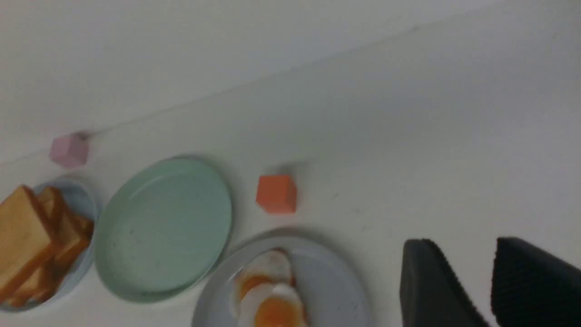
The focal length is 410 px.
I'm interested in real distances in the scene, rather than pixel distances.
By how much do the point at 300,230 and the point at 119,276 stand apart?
230mm

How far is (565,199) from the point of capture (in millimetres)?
390

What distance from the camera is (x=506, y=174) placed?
419 millimetres

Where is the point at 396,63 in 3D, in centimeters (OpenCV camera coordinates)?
(12.5, -13.8, 53.2)

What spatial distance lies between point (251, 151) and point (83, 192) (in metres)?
0.25

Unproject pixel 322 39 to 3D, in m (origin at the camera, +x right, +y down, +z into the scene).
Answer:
(0.032, -0.176, 0.550)

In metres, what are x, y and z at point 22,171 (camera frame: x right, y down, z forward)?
(-0.441, 0.002, 0.657)

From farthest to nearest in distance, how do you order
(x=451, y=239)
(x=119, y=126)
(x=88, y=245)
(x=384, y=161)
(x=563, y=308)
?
(x=119, y=126) > (x=88, y=245) > (x=384, y=161) > (x=451, y=239) > (x=563, y=308)

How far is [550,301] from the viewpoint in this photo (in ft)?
0.28

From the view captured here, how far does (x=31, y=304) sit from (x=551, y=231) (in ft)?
1.95

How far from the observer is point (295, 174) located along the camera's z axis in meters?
0.50

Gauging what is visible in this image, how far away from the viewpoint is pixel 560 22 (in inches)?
19.15

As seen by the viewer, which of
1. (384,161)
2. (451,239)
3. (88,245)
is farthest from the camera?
(88,245)

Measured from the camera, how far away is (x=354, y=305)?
40.1 centimetres

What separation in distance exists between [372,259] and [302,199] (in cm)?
10.9

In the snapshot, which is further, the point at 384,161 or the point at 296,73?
the point at 296,73

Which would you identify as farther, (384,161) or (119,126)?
(119,126)

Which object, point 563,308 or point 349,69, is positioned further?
point 349,69

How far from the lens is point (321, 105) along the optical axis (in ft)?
1.76

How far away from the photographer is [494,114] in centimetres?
45.5

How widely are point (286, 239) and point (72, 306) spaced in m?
0.29

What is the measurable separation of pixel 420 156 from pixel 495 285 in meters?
0.36

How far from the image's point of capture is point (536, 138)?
0.43 m
